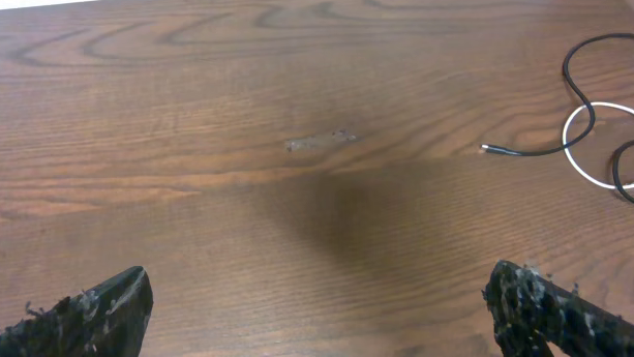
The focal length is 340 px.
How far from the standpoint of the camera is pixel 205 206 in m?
0.353

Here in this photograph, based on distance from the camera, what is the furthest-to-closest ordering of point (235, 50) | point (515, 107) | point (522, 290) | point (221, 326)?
point (235, 50) > point (515, 107) > point (221, 326) > point (522, 290)

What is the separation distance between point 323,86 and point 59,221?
0.331 metres

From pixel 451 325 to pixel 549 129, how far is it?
267 millimetres

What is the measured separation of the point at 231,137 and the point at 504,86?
0.351 meters

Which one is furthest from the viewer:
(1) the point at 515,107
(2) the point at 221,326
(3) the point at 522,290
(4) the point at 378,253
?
(1) the point at 515,107

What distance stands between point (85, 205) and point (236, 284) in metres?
0.187

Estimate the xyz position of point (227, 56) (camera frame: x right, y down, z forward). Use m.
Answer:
(-0.122, -0.165, 0.450)

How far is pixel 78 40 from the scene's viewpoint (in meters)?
0.459

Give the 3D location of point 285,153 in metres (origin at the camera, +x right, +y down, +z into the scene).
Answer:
(-0.035, -0.028, 0.383)

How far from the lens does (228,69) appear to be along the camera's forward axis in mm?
439

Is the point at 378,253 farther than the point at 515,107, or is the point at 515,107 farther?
the point at 515,107

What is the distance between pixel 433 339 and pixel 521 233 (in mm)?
145

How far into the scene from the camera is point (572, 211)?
356 millimetres

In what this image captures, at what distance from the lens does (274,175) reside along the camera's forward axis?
0.370m

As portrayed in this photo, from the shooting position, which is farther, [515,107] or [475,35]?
[475,35]

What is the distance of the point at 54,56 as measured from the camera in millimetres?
446

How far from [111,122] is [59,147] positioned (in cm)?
6.2

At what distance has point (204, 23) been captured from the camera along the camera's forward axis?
0.479 m

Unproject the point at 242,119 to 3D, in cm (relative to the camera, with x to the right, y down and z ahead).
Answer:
(-9.0, -7.1, 40.4)

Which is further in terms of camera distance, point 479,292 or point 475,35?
point 475,35

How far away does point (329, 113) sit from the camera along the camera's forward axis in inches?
16.12

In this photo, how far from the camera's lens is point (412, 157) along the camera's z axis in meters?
0.383
